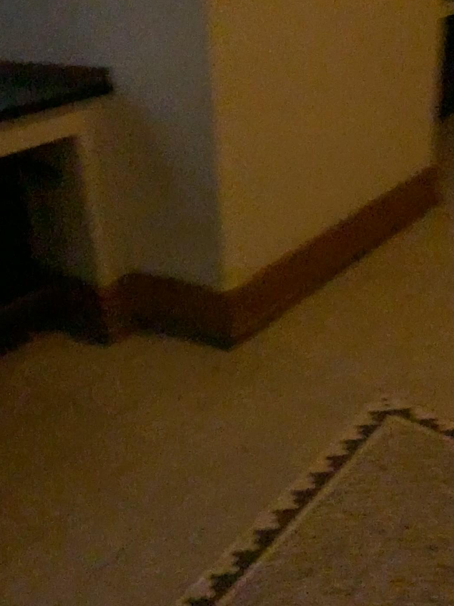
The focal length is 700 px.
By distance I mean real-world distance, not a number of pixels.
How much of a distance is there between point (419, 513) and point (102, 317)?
4.33 feet

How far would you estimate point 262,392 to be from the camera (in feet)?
7.40

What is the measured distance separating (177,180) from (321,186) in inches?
27.7

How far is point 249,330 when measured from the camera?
2.55m

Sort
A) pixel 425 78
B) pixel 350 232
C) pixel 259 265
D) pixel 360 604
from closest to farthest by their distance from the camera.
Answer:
pixel 360 604 < pixel 259 265 < pixel 350 232 < pixel 425 78

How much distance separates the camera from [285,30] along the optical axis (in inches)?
90.4

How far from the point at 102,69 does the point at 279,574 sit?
161 centimetres

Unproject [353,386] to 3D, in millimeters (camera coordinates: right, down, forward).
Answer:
(409, 266, 2256)

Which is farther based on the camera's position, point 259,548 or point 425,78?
point 425,78

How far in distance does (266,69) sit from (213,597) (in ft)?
5.21

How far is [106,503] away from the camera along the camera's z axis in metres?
1.88

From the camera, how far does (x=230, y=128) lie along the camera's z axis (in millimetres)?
2220

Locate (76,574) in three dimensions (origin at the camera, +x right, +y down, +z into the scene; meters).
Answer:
(-0.35, 0.63, 1.69)

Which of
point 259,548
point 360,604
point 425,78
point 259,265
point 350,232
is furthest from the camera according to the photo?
point 425,78

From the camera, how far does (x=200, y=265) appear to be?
2.43 m

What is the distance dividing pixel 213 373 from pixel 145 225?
57 centimetres

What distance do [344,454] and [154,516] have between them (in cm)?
55

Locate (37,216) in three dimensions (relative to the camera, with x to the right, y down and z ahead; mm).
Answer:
(-677, -311, 2498)

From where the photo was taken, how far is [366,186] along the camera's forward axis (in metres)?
3.05

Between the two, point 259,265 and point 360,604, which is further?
point 259,265

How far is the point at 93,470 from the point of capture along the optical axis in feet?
6.55

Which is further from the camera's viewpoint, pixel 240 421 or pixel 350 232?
pixel 350 232

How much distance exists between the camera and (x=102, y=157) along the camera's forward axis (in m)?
2.38
